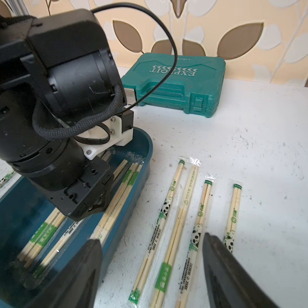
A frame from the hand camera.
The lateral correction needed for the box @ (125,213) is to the left.
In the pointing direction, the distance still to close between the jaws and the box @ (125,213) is 4 in.
